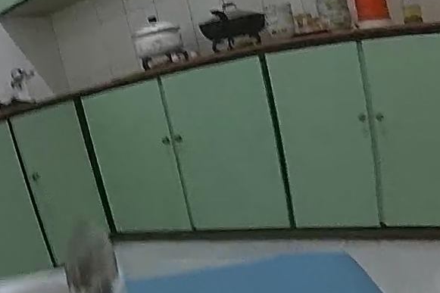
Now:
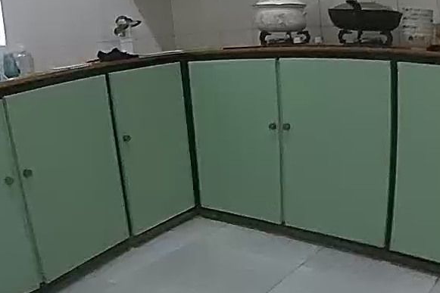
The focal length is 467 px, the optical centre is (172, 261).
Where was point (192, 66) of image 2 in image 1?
[85, 101]
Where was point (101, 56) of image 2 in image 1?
[2, 107]
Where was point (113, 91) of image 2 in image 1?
[16, 135]
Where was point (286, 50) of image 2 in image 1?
[166, 69]
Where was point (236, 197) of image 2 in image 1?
[146, 214]
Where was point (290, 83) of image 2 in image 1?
[174, 97]
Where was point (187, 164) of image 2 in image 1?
[96, 194]
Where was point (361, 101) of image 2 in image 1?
[240, 98]
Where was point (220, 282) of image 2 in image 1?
hidden
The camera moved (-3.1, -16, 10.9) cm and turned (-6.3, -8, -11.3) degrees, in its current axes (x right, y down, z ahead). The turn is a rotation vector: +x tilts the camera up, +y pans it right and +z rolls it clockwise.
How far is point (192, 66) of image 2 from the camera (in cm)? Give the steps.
In image 1: (85, 101)
Lens distortion: too large to triangulate
Depth by eye ~ 189.5 cm
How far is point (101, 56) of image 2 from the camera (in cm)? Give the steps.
In image 1: (2, 107)
Lens distortion: too large to triangulate
Depth by eye ~ 178.5 cm
